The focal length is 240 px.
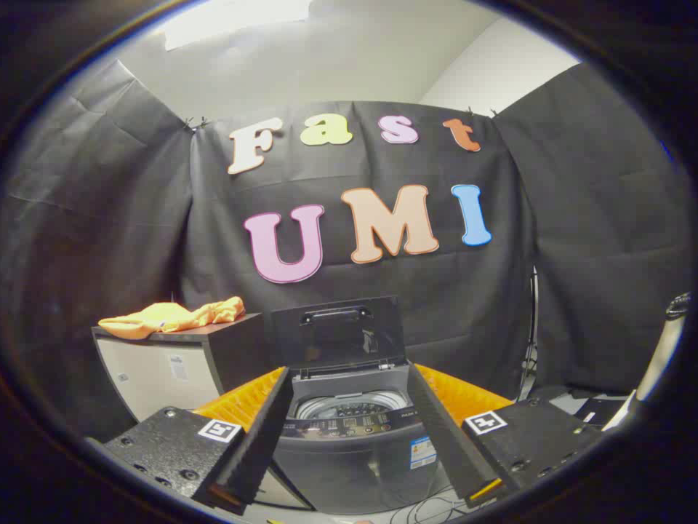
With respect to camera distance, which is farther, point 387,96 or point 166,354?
point 387,96

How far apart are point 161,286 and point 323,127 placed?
1.021m

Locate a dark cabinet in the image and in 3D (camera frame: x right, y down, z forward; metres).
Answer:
(171, 367), at (-0.348, 0.230, 0.320)

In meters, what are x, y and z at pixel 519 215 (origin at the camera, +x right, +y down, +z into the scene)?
(0.834, -0.271, 0.933)

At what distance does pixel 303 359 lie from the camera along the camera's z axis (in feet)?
2.004

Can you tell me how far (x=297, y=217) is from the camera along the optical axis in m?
0.860

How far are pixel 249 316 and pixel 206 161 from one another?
86.3 cm

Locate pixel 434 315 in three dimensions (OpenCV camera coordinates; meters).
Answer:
(0.327, 0.232, 0.850)

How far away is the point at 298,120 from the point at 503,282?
49.34 inches

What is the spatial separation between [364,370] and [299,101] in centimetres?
157.5

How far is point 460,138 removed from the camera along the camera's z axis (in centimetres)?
95.5

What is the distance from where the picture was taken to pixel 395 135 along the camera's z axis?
0.930 meters

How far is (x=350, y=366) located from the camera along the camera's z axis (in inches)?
24.02

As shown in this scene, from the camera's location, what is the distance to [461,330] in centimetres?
84.9

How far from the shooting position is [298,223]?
862mm

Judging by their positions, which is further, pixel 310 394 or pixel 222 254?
pixel 222 254

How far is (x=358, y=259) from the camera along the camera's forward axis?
85.3cm

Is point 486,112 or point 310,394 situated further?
point 486,112
